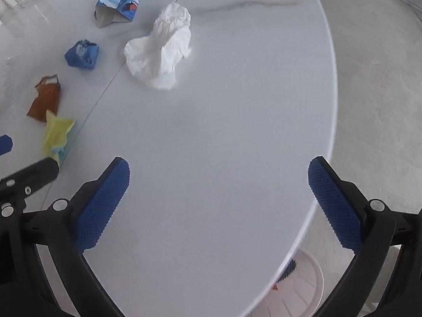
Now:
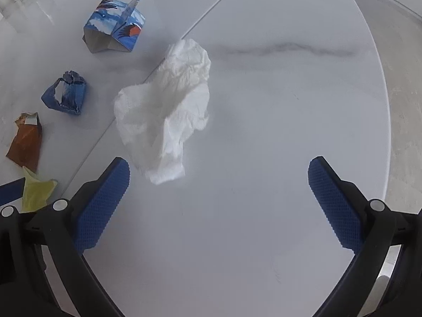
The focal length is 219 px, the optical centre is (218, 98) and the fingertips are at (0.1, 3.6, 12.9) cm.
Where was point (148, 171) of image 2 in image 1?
[151, 79]
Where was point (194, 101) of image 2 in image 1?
[181, 35]
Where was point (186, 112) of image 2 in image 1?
[176, 42]
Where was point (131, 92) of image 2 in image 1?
[135, 43]
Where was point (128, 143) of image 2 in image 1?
[136, 72]
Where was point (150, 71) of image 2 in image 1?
[147, 31]
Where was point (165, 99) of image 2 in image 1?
[160, 40]
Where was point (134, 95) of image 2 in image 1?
[138, 45]
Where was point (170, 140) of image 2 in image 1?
[166, 63]
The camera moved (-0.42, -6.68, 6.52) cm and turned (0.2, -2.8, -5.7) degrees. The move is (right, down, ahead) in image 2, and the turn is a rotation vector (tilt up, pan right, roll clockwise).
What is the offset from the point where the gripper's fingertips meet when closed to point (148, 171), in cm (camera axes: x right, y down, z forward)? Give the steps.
Match in image 1: (151, 79)
Lens distortion: small
Without the rotation = (151, 79) rotated by (-0.2, 2.8, 5.7) degrees = (165, 74)
Shift in y = 74 - 171 = -97 px
Pixels from centre = 74 - 98 = -24 px
Depth = (focal length × move down - pixels from centre × move ahead) / shift = (219 × (-6.68) - (-24) × 6.52) / (-97) = (-1462.92 - (-156.48)) / (-97) = -1306.44 / (-97) = 13.5 cm
Right of the camera ≈ -4.6 cm
Down from the camera ≈ 4.8 cm
From the fingertips = (right, down, depth) - fingertips = (-4.6, 4.8, 13.5) - (0.1, 3.6, 12.9) = (-4.7, 1.2, 0.6) cm
Between the fingers? maybe
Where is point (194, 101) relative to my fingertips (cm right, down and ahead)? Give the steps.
Match in image 1: (181, 35)
Lens distortion: small
Without the rotation = (181, 35) rotated by (-0.2, 2.8, 5.7) degrees = (198, 33)
Shift in y = 33 - 101 = -68 px
Pixels from centre = 33 - 98 = -65 px
Depth = (focal length × move down - pixels from centre × move ahead) / shift = (219 × (-6.68) - (-65) × 6.52) / (-68) = (-1462.92 - (-423.8)) / (-68) = -1039.12 / (-68) = 15.3 cm
Right of the camera = (x - centre x) × depth / focal length = (194 - 218) × 15.3 / 219 = -1.7 cm
Down from the camera = (y - centre y) × depth / focal length = (101 - 98) × 15.3 / 219 = 0.2 cm
From the fingertips = (right, down, depth) - fingertips = (-1.7, 0.2, 15.3) - (0.1, 3.6, 12.9) = (-1.8, -3.4, 2.4) cm
Between the fingers? no
